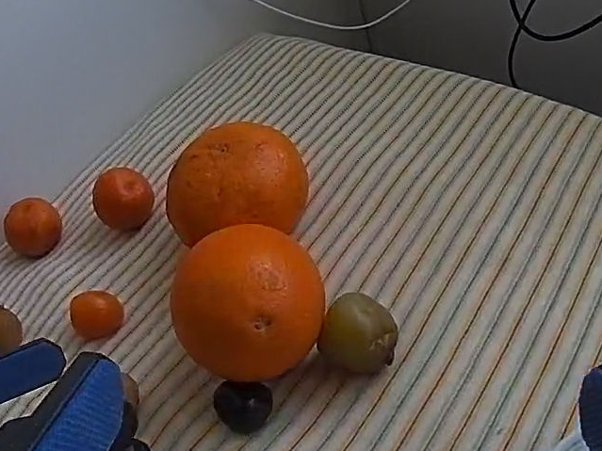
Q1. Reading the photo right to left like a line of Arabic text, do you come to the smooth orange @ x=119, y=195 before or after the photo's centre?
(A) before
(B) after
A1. B

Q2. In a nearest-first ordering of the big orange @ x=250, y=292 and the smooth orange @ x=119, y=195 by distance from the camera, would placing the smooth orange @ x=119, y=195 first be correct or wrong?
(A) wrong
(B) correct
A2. A

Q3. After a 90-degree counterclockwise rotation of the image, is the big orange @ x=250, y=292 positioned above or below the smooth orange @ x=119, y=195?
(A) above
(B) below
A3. A

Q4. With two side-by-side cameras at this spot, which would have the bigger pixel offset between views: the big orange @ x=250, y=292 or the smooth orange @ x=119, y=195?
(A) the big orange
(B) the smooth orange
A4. A

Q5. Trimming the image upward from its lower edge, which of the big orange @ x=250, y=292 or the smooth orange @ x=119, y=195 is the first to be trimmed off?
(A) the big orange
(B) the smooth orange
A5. A

